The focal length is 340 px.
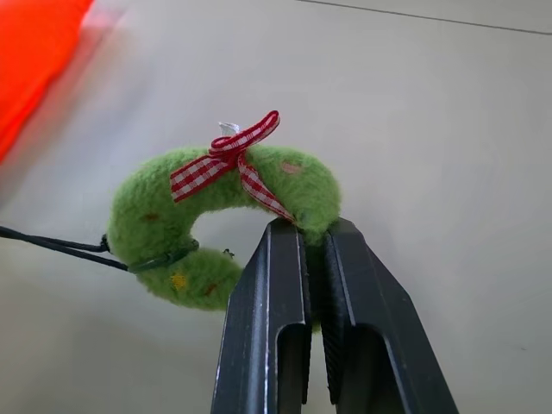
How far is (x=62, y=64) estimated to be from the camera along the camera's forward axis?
22.3 centimetres

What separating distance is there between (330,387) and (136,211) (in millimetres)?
67

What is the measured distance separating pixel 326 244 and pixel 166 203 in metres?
0.05

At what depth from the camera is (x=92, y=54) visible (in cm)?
23.4

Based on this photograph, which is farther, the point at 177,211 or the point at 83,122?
the point at 83,122

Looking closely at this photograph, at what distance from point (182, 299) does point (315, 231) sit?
0.161ft

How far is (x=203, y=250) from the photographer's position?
10.7cm

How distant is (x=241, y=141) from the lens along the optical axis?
0.09 meters

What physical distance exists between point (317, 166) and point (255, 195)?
0.02m

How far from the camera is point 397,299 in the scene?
0.211 ft

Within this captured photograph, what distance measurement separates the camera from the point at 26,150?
0.603 feet

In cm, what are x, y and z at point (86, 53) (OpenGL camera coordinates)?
(-13.0, 10.7, -23.5)

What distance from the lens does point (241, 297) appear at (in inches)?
2.65

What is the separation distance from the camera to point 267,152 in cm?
9.2

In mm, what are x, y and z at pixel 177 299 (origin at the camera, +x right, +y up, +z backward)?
(-29, -29, -105)

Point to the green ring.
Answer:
(216,220)

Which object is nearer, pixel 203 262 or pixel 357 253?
pixel 357 253
